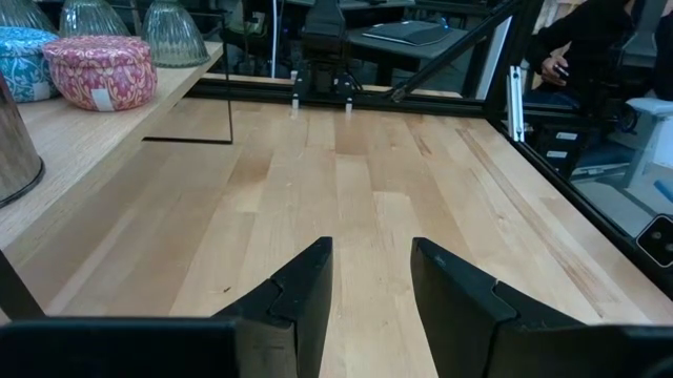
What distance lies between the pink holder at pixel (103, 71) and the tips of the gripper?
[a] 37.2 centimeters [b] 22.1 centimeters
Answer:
b
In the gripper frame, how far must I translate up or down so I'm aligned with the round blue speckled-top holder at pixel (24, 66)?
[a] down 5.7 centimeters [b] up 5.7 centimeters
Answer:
b
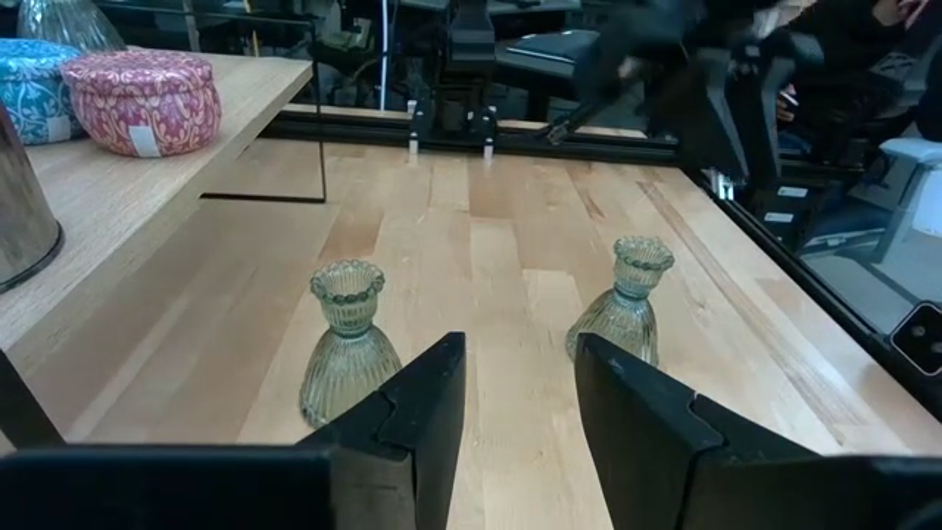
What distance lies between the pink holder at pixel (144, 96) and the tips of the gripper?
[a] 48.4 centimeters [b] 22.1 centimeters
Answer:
b
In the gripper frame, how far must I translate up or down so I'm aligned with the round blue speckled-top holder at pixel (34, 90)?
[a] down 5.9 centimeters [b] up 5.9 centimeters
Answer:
b
